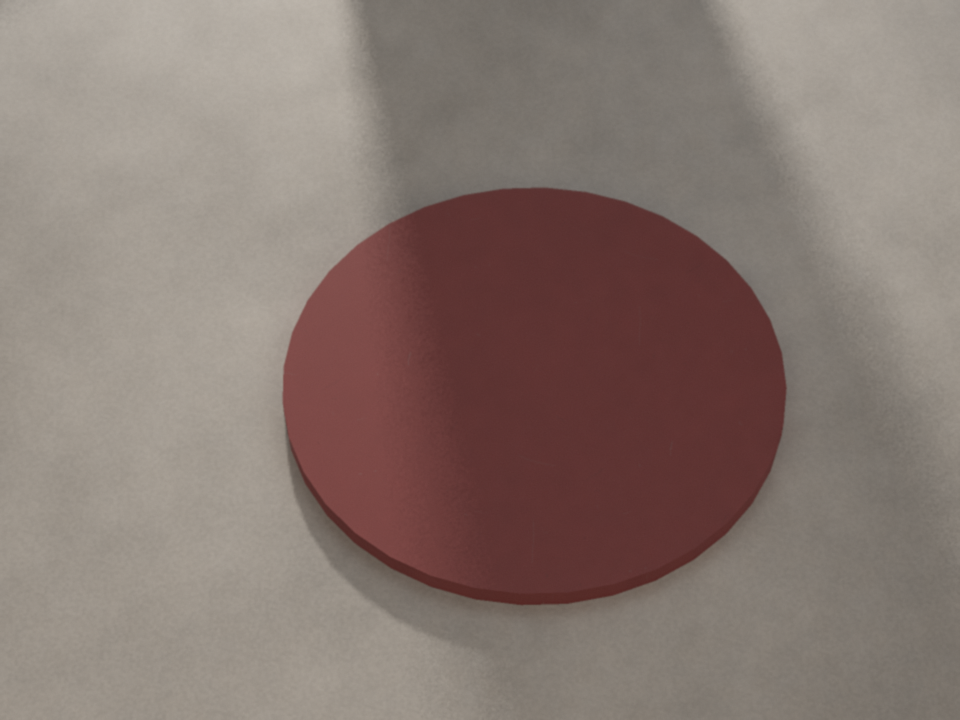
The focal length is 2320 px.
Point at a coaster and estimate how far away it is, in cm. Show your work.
Position in the image: (534, 396)
Edges: (283, 396), (785, 396)
Size in pixels = 785 - 283 = 502 px
Physical size ~ 9.4 cm
Depth = focal length * physical size / size in pixels = 2320 * 9.4 / 502 = 43.4 cm
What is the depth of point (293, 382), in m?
0.439
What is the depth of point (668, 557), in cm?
41.5
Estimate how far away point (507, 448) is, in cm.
43.0
